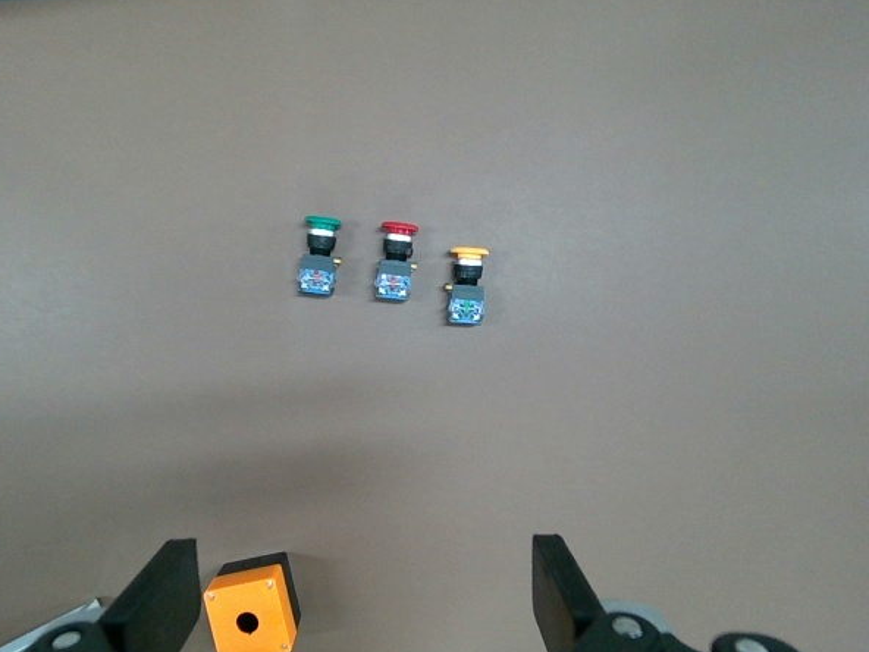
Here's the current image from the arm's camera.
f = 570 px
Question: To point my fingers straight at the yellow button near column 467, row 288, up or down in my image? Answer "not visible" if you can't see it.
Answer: up

